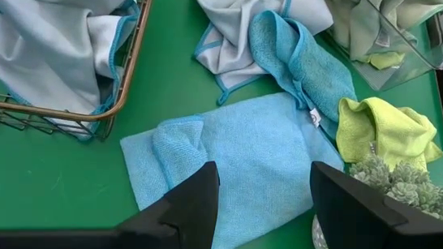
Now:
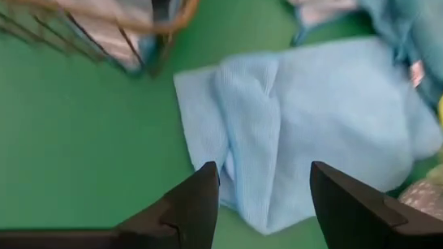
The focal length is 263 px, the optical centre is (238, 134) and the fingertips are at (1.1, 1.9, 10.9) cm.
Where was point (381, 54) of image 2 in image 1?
[287, 105]
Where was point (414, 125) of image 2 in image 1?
[319, 155]
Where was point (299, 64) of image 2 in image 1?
[221, 120]
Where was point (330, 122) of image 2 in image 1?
[249, 163]
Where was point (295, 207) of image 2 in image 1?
[230, 235]
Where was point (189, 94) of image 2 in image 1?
[134, 153]
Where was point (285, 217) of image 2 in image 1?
[222, 244]
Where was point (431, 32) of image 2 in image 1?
[318, 87]
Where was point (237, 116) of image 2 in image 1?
[173, 166]
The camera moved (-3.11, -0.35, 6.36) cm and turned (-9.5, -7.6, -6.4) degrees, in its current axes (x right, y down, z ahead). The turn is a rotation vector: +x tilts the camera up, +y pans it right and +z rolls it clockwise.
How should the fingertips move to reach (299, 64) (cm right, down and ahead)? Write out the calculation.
In image 1: (221, 120)
Lens distortion: small
With the camera's turn undone = (221, 120) rotated by (9.5, 7.6, 6.4) degrees = (260, 76)
Shift in x = 260 - 299 = -39 px
Pixels from centre = 260 - 238 = 22 px
Depth = (focal length * move right - pixels from centre * move ahead) / shift = (263 * (-3.11) - 22 * 6.36) / (-39) = (-817.93 - 139.92) / (-39) = -957.85 / (-39) = 24.6 cm
Right of the camera = (x - centre x) * depth / focal length = (299 - 238) * 24.6 / 263 = 5.7 cm
Down from the camera = (y - centre y) * depth / focal length = (64 - 134) * 24.6 / 263 = -6.5 cm
Offset = (right, down, depth) - fingertips = (5.7, -6.5, 24.6) - (1.1, 1.9, 10.9) = (4.6, -8.4, 13.7) cm
Is that point where the fingertips would close? no
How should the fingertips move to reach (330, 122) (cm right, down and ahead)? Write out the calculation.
In image 1: (249, 163)
Lens distortion: small
With the camera's turn undone = (249, 163) rotated by (9.5, 7.6, 6.4) degrees = (283, 122)
Shift in x = 283 - 330 = -47 px
Pixels from centre = 283 - 238 = 45 px
Depth = (focal length * move right - pixels from centre * move ahead) / shift = (263 * (-3.11) - 45 * 6.36) / (-47) = (-817.93 - 286.2) / (-47) = -1104.13 / (-47) = 23.5 cm
Right of the camera = (x - centre x) * depth / focal length = (330 - 238) * 23.5 / 263 = 8.2 cm
Down from the camera = (y - centre y) * depth / focal length = (122 - 134) * 23.5 / 263 = -1.1 cm
Offset = (right, down, depth) - fingertips = (8.2, -1.1, 23.5) - (1.1, 1.9, 10.9) = (7.1, -3.0, 12.6) cm
Is that point where the fingertips would close? no
